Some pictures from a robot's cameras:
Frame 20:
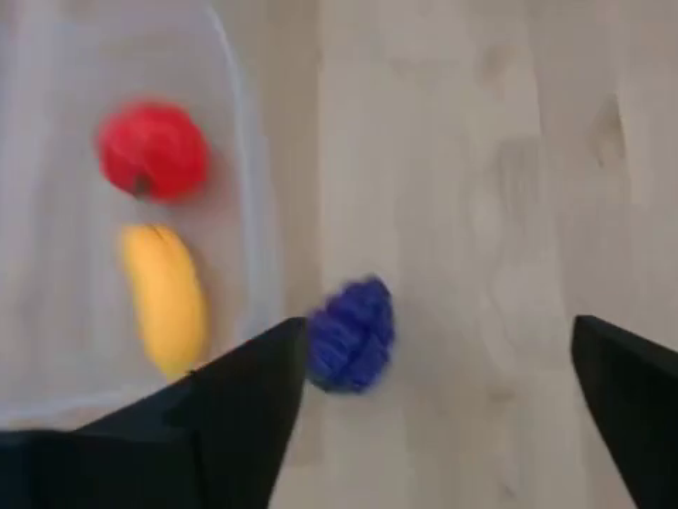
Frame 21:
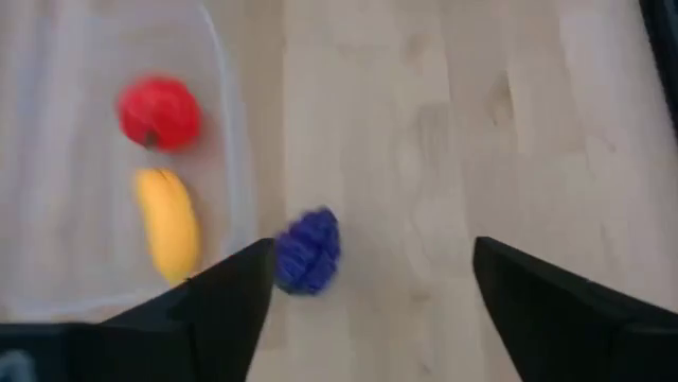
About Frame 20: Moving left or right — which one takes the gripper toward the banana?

left

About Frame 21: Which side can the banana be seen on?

left

